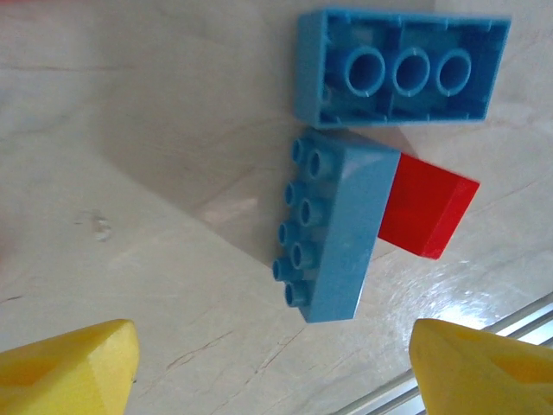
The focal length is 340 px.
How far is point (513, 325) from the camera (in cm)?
21.9
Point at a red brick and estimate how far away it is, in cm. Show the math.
Location: (424, 214)
Endpoints: (408, 251), (441, 168)
Size in pixels = sqrt((441 - 408)^2 + (251 - 168)^2) = 89 px
Actual size ≈ 3.1 cm
Depth = focal length * actual size / size in pixels = 340 * 3.1 / 89 = 11.8 cm
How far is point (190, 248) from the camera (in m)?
0.13
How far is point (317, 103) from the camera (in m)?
0.10
